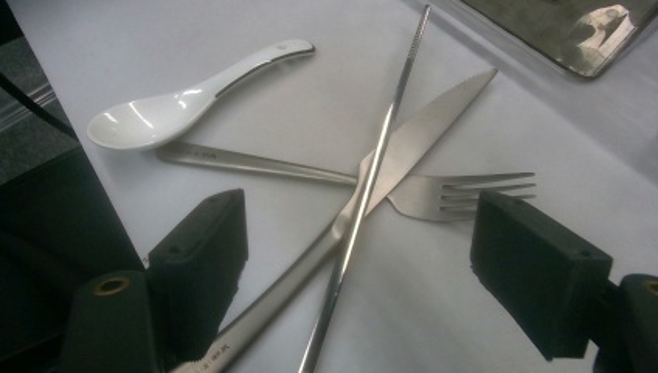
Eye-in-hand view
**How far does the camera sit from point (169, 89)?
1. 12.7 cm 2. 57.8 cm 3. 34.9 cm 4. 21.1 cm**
4. 21.1 cm

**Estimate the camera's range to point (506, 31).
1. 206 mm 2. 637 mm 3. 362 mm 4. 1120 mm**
1. 206 mm

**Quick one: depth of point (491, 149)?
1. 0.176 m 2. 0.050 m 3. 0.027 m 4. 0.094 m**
1. 0.176 m

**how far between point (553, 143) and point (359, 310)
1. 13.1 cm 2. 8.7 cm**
1. 13.1 cm

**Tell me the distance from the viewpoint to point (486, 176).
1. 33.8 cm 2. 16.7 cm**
2. 16.7 cm

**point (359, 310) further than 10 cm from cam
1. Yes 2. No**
1. Yes

